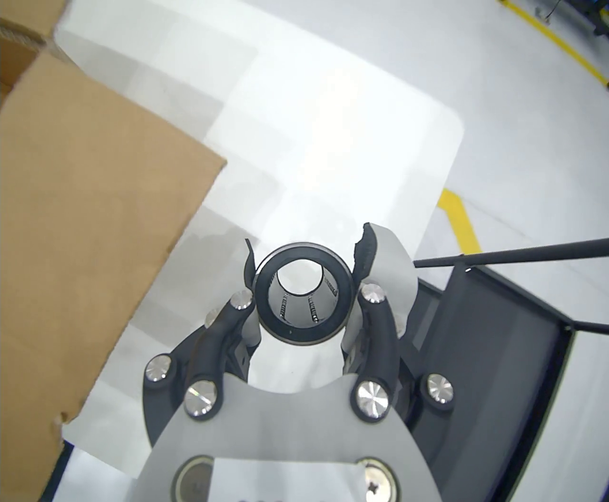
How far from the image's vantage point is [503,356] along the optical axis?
0.493 m

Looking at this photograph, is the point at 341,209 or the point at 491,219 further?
the point at 491,219

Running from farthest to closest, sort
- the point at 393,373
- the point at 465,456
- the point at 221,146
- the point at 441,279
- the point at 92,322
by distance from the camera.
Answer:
the point at 441,279
the point at 465,456
the point at 221,146
the point at 92,322
the point at 393,373

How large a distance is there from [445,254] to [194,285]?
3.371 ft

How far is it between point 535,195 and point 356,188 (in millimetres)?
1370

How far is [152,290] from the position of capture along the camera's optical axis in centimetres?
25.3

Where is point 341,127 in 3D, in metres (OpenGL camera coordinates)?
(0.058, 0.149, -0.283)

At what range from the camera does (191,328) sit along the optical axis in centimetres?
25.3

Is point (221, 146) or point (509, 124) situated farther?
point (509, 124)

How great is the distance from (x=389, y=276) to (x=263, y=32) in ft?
1.182

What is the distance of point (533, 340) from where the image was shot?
0.509 metres

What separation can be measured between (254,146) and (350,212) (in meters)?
0.141

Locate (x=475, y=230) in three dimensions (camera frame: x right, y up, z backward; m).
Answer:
(0.809, 0.065, -0.973)

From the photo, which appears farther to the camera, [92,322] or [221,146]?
[221,146]

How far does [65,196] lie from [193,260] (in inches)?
6.34

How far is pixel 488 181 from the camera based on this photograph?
101.8 cm

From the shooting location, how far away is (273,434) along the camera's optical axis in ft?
0.171

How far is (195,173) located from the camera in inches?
4.32

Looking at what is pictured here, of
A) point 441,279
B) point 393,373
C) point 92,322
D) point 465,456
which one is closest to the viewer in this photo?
point 393,373

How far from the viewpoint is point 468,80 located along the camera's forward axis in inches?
42.70

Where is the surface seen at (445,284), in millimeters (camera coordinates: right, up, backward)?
(623, -164, -918)

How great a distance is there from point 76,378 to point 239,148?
0.250 meters

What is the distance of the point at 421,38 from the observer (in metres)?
1.096
